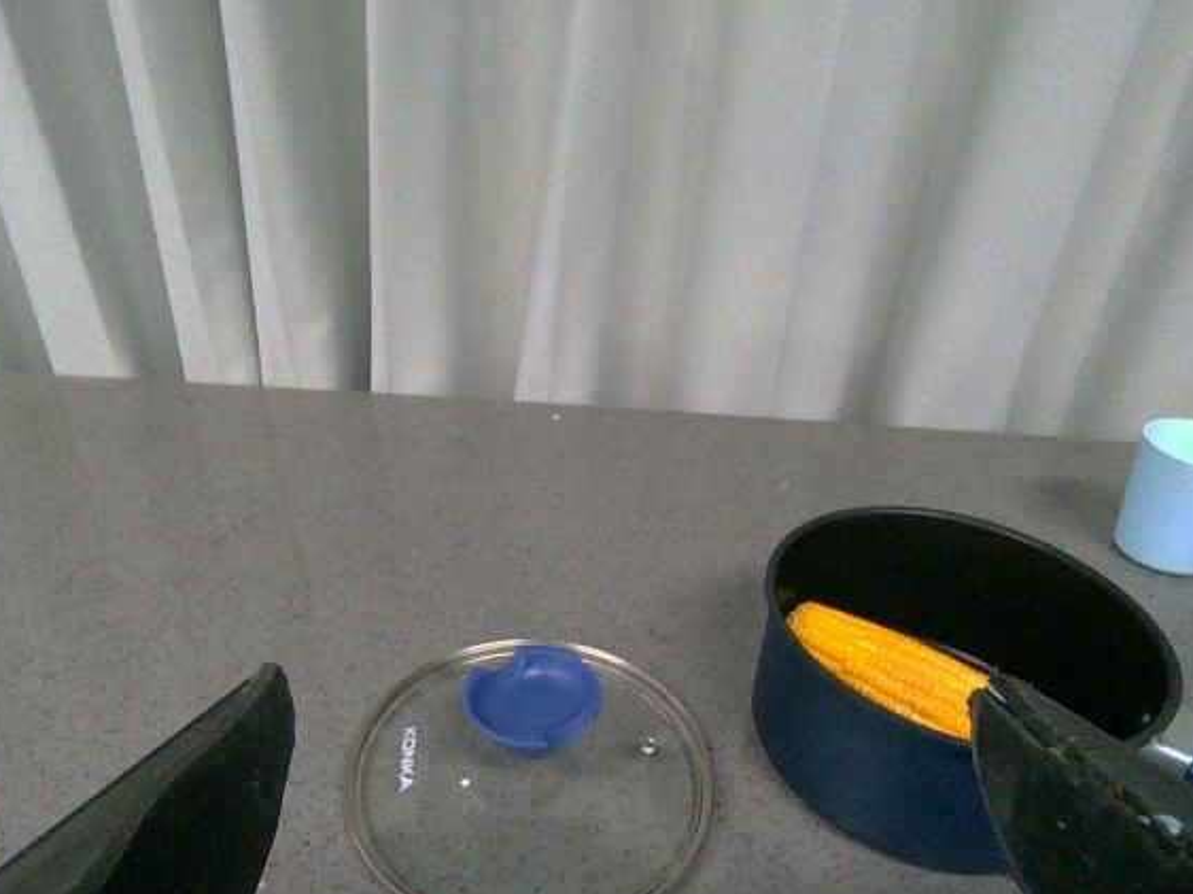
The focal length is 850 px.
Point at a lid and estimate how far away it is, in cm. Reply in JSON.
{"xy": [531, 795], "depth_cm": 38.3}
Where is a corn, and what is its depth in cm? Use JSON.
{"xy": [909, 678], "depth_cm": 36.9}
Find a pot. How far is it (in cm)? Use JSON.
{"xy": [979, 589], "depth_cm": 44.2}
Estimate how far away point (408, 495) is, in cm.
61.5
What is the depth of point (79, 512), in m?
0.59
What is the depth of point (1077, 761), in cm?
8.1
